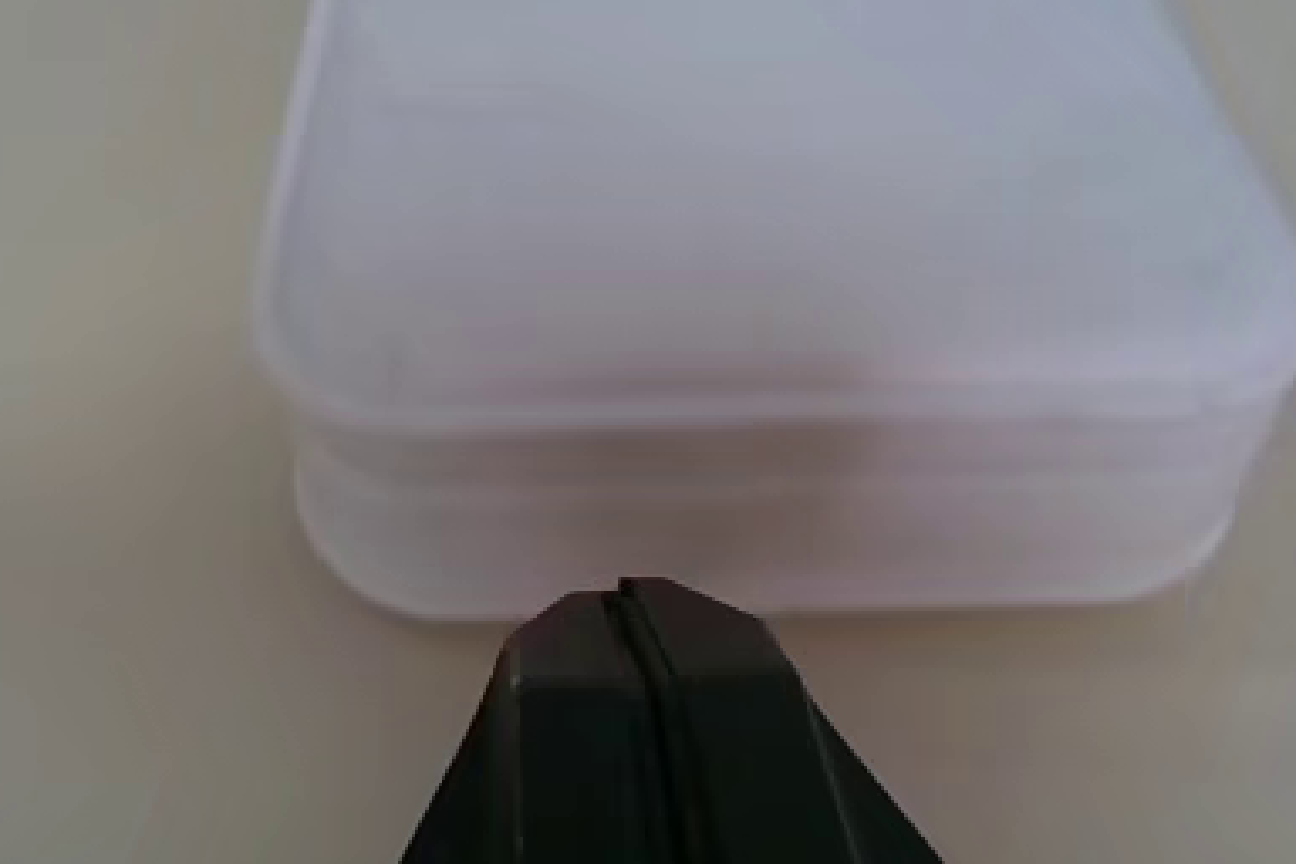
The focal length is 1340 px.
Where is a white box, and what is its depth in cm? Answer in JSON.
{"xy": [707, 38], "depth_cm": 11.5}
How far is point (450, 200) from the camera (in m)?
0.102
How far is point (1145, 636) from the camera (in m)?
0.110
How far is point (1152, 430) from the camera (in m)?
0.094
